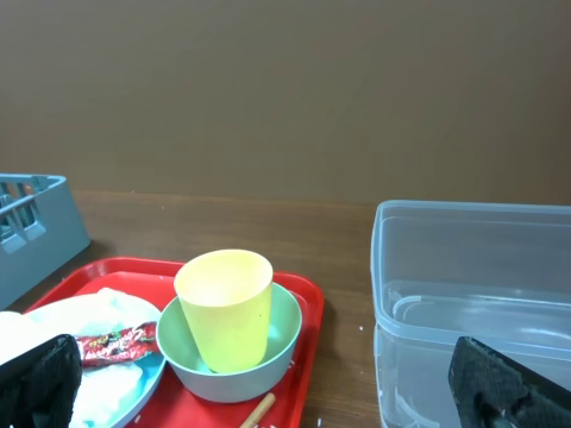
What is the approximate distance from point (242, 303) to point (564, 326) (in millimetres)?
298

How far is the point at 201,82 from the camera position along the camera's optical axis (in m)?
0.604

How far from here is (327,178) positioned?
62.3 centimetres

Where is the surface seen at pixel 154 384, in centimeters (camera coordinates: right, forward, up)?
(-10.0, 28.7, -13.0)

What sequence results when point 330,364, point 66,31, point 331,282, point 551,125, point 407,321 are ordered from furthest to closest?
1. point 66,31
2. point 551,125
3. point 331,282
4. point 407,321
5. point 330,364

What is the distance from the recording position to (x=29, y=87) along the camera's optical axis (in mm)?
687

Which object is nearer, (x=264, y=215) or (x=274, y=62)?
(x=274, y=62)

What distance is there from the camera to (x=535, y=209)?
1.150 ft

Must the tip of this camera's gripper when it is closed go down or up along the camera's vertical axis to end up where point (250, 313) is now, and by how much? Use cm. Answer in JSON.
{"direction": "down", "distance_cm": 3.8}

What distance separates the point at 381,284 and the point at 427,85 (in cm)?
36.2

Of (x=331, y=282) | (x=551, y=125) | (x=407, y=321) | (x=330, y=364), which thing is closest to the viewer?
(x=330, y=364)

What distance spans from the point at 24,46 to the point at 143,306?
1.874ft

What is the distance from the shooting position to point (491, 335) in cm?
35.2

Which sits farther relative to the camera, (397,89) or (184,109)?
(184,109)

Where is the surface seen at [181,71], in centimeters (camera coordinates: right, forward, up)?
(-16.6, 60.4, 22.6)

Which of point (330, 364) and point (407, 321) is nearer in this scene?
point (330, 364)

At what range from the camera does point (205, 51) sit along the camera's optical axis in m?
0.581

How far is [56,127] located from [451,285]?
72.2cm

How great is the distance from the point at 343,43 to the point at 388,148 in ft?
0.530

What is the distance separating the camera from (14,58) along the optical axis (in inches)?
26.29

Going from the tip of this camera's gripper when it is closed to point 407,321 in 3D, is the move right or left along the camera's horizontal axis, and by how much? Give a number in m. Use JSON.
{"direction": "right", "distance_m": 0.121}

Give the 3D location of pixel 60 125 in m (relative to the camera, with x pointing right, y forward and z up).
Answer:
(-0.429, 0.707, 0.169)

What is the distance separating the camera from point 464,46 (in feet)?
1.636

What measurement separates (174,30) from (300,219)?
34.7cm

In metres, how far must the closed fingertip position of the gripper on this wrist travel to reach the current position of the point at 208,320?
0.193

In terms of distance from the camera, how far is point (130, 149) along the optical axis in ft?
2.265

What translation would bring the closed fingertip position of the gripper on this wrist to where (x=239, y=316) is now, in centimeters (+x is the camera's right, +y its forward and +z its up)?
(-2.8, 18.3, -4.0)
